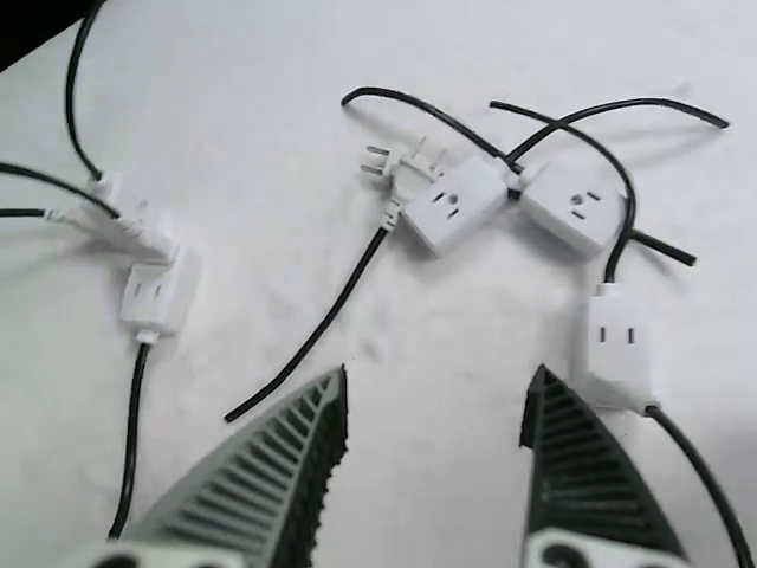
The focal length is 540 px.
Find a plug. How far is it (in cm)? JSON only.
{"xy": [582, 212], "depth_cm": 24.5}
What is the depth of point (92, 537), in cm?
26.0
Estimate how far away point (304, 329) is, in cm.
26.9
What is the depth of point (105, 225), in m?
0.265
